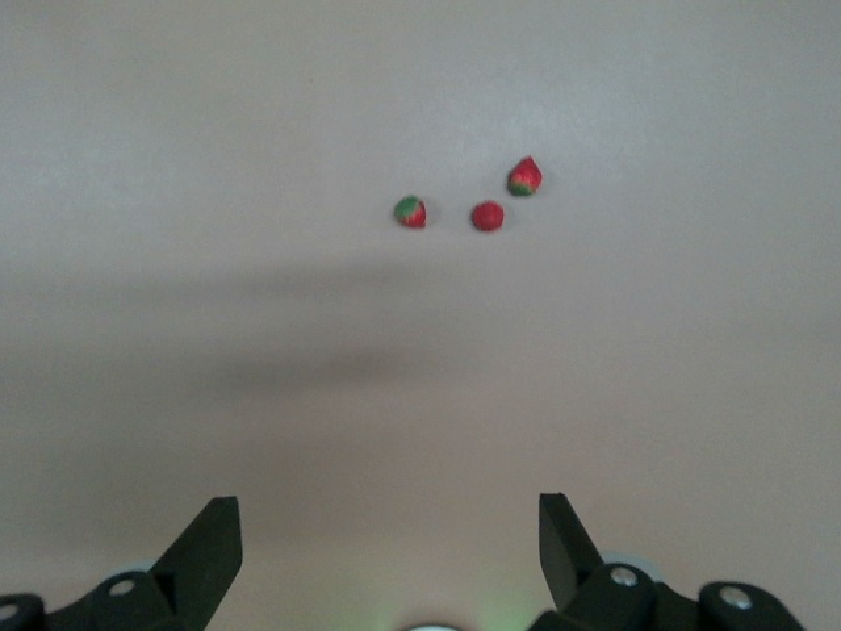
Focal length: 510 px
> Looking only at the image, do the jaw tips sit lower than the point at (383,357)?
yes
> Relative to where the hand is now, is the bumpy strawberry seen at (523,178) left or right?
right
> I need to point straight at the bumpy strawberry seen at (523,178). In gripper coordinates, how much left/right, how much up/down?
4.5 inches to the right and 6.2 inches up
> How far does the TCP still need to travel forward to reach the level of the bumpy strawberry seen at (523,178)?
14.2 inches
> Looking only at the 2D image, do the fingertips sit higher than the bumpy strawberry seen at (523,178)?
no
